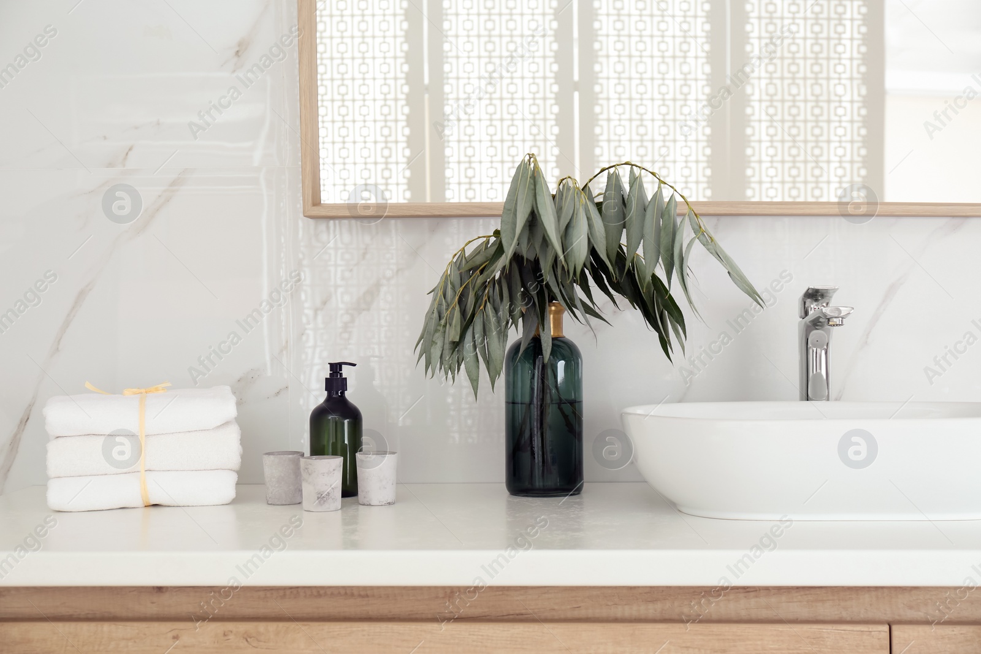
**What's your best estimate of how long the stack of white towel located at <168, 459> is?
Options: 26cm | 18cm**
26cm

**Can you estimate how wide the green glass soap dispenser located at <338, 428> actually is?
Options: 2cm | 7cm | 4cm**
7cm

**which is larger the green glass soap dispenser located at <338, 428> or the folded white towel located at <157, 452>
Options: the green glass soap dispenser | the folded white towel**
the folded white towel

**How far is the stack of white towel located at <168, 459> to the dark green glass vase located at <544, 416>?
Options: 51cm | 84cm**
51cm

